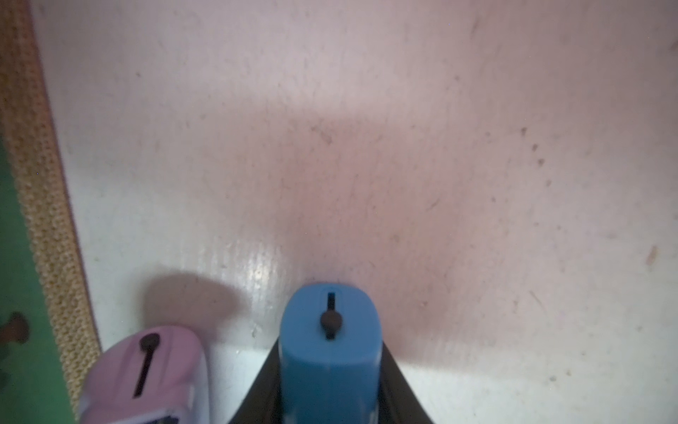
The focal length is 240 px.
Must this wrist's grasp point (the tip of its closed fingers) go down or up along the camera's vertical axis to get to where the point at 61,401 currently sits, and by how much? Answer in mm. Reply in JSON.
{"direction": "down", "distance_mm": 27}

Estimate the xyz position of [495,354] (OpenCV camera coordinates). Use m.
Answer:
(0.066, 0.053, 0.094)

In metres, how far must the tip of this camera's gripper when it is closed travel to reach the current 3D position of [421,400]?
0.047

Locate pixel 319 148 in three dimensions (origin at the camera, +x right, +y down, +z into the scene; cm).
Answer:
(-0.3, -1.9, 7.8)

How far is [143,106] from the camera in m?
0.076

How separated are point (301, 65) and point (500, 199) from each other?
0.076 m

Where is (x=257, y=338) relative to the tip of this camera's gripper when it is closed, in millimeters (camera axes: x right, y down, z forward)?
(-30, -2, 3)

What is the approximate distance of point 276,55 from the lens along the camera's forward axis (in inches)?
2.79

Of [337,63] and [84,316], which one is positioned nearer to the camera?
[337,63]

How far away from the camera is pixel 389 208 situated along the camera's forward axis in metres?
0.082

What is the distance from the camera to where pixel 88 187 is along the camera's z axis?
8.4 cm

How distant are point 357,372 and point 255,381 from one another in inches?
1.20

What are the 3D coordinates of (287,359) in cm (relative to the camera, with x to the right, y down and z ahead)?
(-1.1, 3.8, 6.5)

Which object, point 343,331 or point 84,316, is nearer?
point 343,331

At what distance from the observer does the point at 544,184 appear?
0.077 meters

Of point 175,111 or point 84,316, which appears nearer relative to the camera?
point 175,111

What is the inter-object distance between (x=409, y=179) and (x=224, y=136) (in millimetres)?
62

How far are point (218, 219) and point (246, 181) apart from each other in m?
0.017

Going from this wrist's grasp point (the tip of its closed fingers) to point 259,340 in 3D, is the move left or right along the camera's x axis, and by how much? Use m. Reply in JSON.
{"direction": "left", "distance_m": 0.030}

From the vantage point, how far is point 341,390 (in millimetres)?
63

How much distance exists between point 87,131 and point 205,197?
0.043 meters

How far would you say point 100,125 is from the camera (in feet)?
0.257

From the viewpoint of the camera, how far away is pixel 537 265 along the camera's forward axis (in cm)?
8.4

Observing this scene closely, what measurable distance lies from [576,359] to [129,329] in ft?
0.594

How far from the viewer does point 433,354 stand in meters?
0.096
